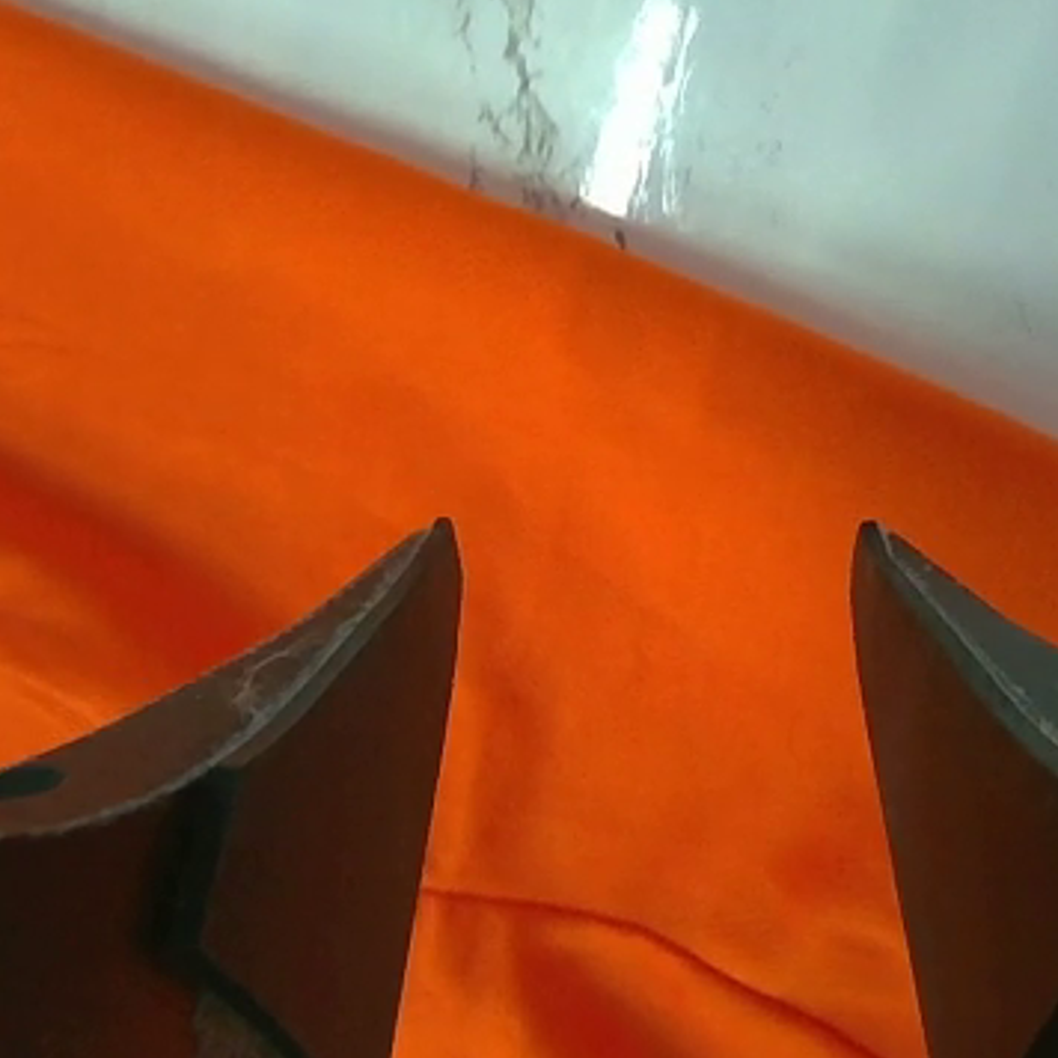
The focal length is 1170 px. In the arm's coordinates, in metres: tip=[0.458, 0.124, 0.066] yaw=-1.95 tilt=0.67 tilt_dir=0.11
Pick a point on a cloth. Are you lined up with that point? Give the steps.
Cloth: at (108, 355)
Where the gripper would land if lowered straight down: (750, 455)
Error right in the picture ≈ -0.139 m
Error up in the picture ≈ 0.004 m
Picture right, in the arm's axes = (cos(yaw), sin(yaw)) = (cos(-1.95), sin(-1.95)) = (-0.370, -0.929)
Picture up, in the arm's axes = (-sin(yaw), cos(yaw)) = (0.929, -0.370)
Move = error right · picture right + error up · picture up = -0.139 · (-0.370, -0.929) + 0.004 · (0.929, -0.370) = (0.055, 0.128) m
Goal = tip + move = (0.458, 0.124) + (0.055, 0.128) = (0.513, 0.252) m
Length of the move = √(0.055² + 0.128²) = 0.139 m
Lined up (within 0.02 m)? 0.139 ≥ 0.02, so no
